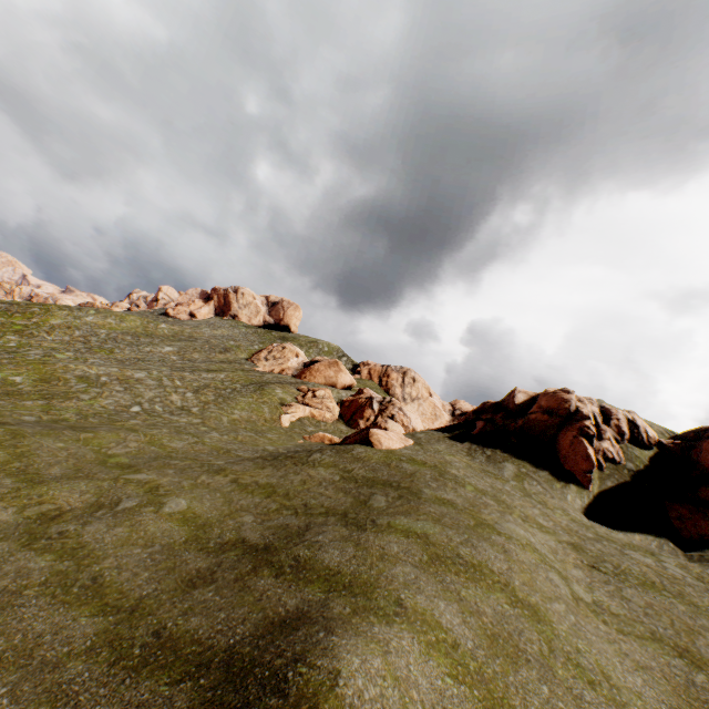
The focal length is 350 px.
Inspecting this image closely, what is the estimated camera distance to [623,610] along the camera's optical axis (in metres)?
10.0

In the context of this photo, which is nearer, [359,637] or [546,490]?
[359,637]

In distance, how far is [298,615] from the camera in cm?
694

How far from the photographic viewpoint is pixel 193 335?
74062 millimetres

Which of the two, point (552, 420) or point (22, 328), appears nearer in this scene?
point (552, 420)

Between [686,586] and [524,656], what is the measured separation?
31.3 feet

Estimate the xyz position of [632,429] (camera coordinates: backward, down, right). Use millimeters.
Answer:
(-22281, 4700, 17442)

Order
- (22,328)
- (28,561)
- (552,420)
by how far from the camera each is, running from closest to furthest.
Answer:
(28,561)
(552,420)
(22,328)

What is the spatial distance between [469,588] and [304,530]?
5.07 meters

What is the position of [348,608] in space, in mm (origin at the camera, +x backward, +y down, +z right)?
(-7141, 5121, -123)

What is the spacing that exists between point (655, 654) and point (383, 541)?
694 centimetres

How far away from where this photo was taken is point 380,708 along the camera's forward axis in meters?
4.88

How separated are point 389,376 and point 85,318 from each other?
187ft

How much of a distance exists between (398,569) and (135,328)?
71304 millimetres

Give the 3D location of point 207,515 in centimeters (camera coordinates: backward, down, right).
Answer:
(-1228, 558, -509)

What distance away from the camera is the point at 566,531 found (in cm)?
1439

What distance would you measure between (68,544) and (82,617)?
362 cm

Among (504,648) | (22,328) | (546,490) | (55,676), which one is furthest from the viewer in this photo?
(22,328)

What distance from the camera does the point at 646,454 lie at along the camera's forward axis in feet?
71.4

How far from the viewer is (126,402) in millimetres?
30391

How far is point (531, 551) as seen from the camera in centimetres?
1116

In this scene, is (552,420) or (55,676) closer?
(55,676)

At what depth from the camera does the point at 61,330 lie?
5378cm
